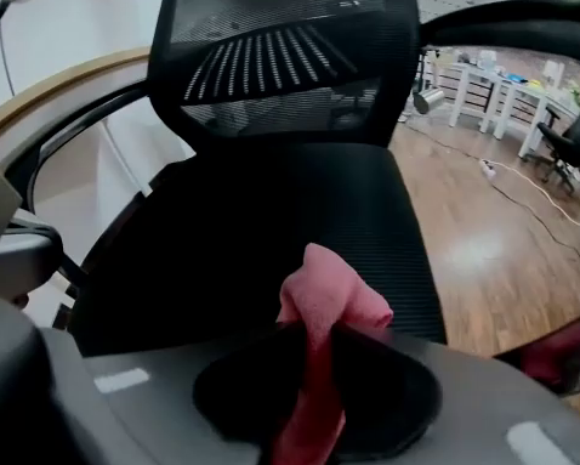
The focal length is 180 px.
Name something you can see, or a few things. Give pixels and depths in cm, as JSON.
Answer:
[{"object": "crumpled pink cloth", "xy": [327, 301], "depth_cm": 10.3}]

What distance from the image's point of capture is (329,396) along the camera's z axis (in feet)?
0.297

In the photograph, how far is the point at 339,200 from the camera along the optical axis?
0.225 m

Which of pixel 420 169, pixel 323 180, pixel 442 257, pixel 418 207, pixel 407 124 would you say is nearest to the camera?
pixel 323 180

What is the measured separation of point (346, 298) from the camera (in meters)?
0.105

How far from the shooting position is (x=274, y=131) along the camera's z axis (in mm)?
344

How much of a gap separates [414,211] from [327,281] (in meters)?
0.160

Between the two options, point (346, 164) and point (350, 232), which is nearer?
point (350, 232)

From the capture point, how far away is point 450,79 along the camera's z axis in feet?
5.104

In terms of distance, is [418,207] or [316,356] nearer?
[316,356]

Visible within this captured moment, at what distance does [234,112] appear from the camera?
1.047 ft

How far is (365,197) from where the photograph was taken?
0.220 m

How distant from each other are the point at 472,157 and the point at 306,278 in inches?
72.11

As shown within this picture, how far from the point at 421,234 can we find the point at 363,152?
19.2 cm

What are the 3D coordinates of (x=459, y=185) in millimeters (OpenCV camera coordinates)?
(1015, -298, 812)

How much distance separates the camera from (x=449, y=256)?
55.8cm

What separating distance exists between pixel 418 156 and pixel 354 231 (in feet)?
4.456

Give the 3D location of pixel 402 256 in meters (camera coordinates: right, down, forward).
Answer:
(0.108, 0.024, 0.156)
